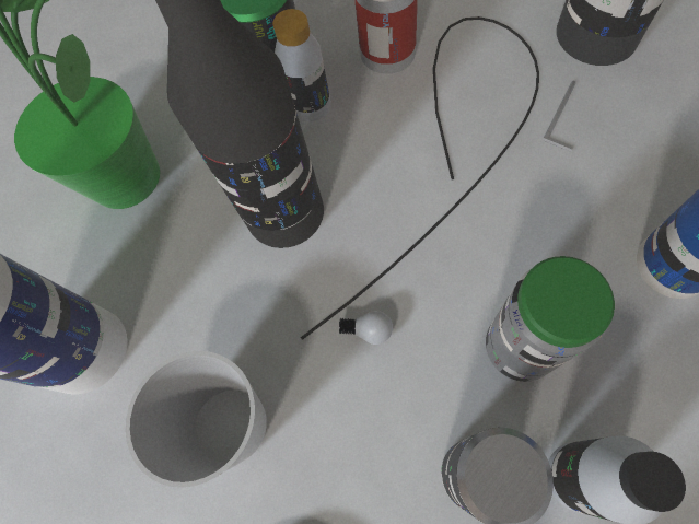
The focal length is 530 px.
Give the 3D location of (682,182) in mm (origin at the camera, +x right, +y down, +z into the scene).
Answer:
(317, -76, 486)

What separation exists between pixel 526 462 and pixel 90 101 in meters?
0.444

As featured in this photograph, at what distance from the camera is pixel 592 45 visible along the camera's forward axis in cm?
52.1

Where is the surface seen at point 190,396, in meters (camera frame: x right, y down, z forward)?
(-0.125, 0.106, 0.428)

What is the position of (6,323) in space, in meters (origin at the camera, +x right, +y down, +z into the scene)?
(-0.211, 0.037, 0.338)

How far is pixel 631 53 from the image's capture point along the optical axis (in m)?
0.537

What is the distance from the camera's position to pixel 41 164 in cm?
44.6

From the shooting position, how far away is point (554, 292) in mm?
317

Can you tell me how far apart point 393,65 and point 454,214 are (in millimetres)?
180

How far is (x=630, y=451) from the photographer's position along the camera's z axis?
1.005 ft

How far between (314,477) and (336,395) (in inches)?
2.55

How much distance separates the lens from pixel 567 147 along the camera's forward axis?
0.506 metres

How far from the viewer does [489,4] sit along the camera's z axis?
23.02 inches

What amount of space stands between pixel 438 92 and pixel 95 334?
0.394 m

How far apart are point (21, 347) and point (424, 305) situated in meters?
0.302

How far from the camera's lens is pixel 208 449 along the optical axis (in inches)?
17.21

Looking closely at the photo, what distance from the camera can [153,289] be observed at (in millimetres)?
496

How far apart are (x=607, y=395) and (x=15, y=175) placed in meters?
0.600
